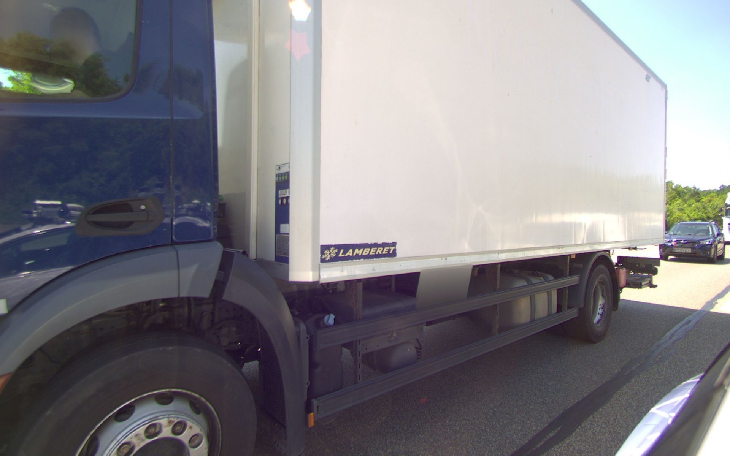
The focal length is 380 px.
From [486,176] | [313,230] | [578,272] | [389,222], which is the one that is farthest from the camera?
[578,272]

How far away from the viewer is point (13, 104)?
1356 millimetres

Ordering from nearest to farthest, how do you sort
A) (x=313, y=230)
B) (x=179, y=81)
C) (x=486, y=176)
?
(x=179, y=81), (x=313, y=230), (x=486, y=176)

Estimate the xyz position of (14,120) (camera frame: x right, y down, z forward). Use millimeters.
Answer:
(-1240, -356, 1354)

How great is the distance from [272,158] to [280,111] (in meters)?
0.29

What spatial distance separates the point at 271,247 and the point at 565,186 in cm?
321

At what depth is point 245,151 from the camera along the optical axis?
1.88 metres

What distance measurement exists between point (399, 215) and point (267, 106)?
1.10m

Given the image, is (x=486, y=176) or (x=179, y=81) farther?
(x=486, y=176)

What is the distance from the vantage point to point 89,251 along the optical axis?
1474 millimetres

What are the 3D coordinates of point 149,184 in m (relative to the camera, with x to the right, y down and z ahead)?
(-0.91, -0.16, 1.62)

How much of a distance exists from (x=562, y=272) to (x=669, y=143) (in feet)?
13.2

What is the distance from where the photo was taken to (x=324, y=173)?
1.99 m

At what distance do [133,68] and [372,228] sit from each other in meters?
1.46

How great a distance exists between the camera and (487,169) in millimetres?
3080

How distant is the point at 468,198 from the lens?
9.55 feet

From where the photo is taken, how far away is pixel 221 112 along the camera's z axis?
1829mm

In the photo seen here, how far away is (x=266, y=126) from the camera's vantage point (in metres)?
2.48

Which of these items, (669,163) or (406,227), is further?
(669,163)

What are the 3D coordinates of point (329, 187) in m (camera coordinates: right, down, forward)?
(-0.16, -0.19, 1.99)

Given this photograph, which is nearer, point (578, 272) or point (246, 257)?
point (246, 257)

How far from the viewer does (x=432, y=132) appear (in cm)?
264

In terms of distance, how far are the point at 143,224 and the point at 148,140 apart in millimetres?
351
